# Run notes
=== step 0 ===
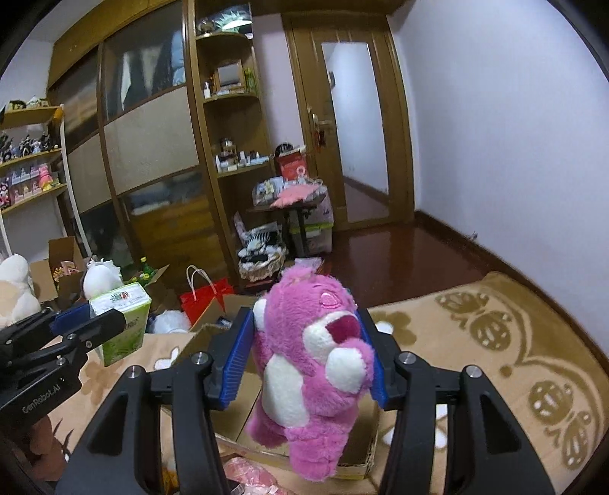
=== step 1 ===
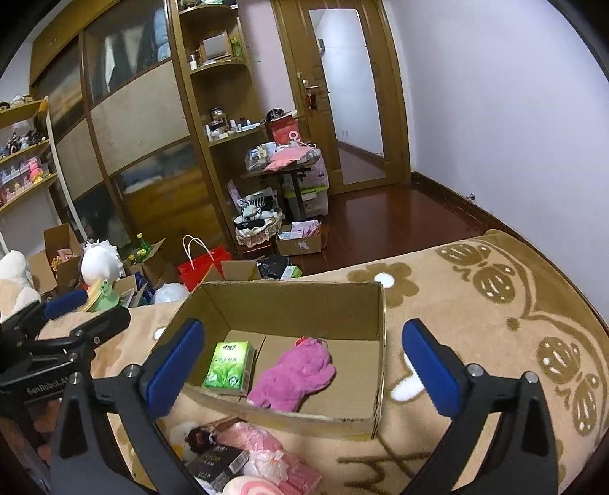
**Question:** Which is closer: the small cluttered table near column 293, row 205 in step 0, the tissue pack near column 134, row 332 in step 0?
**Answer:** tissue pack

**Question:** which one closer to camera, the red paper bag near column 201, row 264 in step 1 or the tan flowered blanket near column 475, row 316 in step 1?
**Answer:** tan flowered blanket

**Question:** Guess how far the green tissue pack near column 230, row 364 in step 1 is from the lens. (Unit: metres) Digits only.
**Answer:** 0.27

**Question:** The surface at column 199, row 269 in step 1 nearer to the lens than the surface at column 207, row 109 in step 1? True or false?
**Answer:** true

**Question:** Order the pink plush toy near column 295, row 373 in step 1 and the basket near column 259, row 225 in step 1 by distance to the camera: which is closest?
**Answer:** pink plush toy

